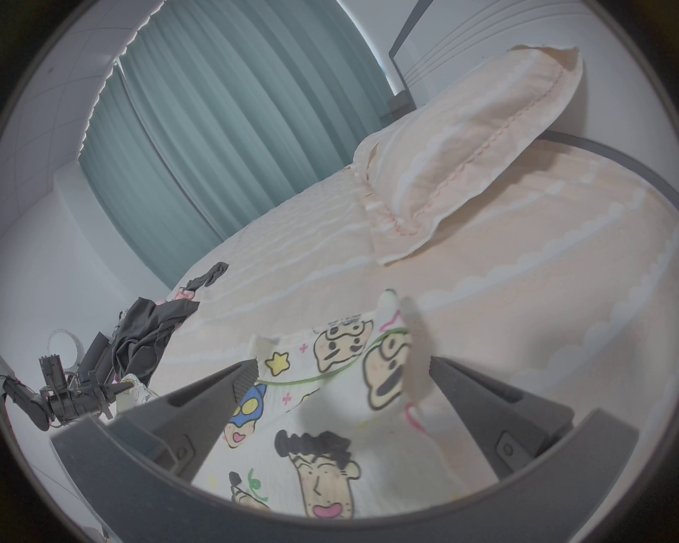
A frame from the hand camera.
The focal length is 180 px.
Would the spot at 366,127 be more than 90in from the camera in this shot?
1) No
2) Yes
1) No
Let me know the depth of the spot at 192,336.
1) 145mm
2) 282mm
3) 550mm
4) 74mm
2) 282mm
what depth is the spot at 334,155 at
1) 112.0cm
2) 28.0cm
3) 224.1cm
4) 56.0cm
1) 112.0cm
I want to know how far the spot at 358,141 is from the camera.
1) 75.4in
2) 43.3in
2) 43.3in
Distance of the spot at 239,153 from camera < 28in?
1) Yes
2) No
2) No
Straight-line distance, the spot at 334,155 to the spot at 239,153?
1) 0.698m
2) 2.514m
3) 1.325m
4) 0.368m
1) 0.698m
